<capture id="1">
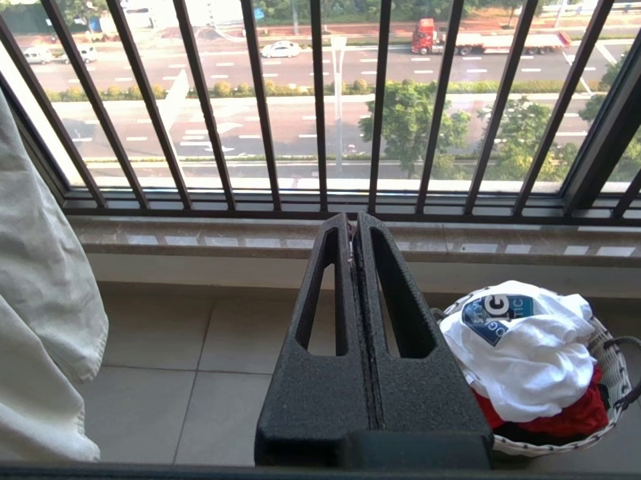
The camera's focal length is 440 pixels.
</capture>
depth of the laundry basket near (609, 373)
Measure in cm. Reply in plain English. Judging by eye, the laundry basket near (609, 373) is 89.9 cm from the camera.
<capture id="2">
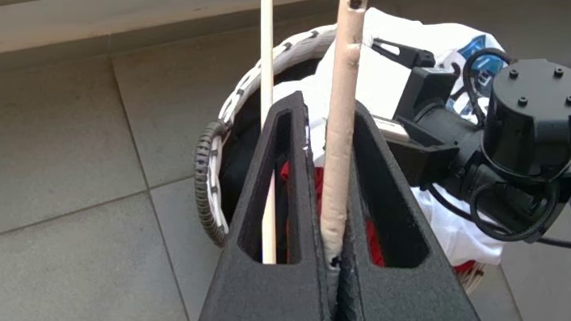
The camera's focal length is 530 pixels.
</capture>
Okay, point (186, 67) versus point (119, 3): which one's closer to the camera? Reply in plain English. From the camera's viewpoint, the closer of point (186, 67) and point (119, 3) is point (119, 3).
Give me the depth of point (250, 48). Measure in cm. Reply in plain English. The depth of point (250, 48) is 98.5 cm.
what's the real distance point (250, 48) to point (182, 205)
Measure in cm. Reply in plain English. The estimated distance from point (182, 205) to point (250, 48) is 32.2 cm.
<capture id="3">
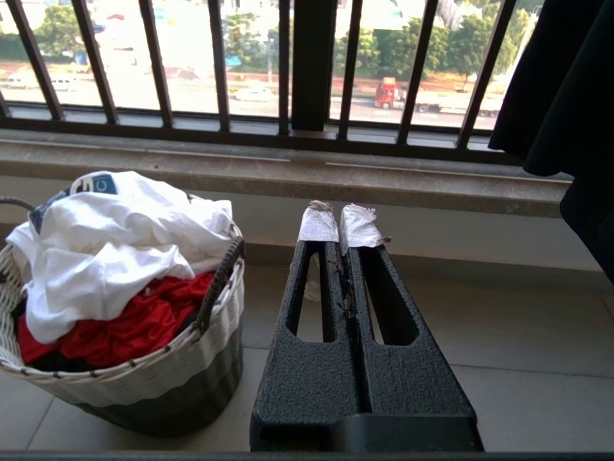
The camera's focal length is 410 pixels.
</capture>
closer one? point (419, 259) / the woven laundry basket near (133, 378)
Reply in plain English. Depth-wise, of point (419, 259) and the woven laundry basket near (133, 378), the nearer is the woven laundry basket near (133, 378).
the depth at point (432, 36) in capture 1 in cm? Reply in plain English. The scene depth at point (432, 36) in capture 1 is 85.7 cm.
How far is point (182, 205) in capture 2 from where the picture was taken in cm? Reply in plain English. The z-distance from the camera to point (182, 205) in capture 2 is 88.4 cm.
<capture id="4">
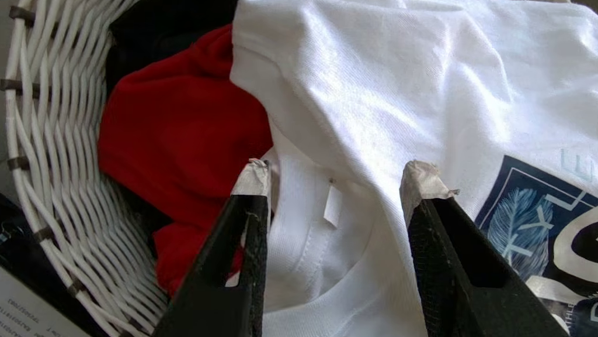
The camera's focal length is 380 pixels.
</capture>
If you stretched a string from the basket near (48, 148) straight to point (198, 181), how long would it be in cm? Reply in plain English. The segment joining the basket near (48, 148) and point (198, 181) has a length of 10.4 cm.
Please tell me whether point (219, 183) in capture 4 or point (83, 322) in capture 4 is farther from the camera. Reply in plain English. Between point (219, 183) in capture 4 and point (83, 322) in capture 4, the more distant from the lens is point (83, 322) in capture 4.
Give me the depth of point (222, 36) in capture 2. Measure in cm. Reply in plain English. Point (222, 36) in capture 2 lies at roughly 96.5 cm from the camera.
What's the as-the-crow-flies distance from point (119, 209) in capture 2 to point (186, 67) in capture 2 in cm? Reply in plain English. A string stretched from point (119, 209) in capture 2 to point (186, 67) in capture 2 would measure 27.4 cm.
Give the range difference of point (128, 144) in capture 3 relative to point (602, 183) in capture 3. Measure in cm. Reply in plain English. Compared with point (602, 183) in capture 3, point (128, 144) in capture 3 is farther from the lens by 57.0 cm.
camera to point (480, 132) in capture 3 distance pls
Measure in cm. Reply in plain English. The image puts point (480, 132) in capture 3 at a depth of 92.5 cm.
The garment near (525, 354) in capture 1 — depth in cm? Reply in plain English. Seen from the camera, the garment near (525, 354) in capture 1 lies at a depth of 83.3 cm.
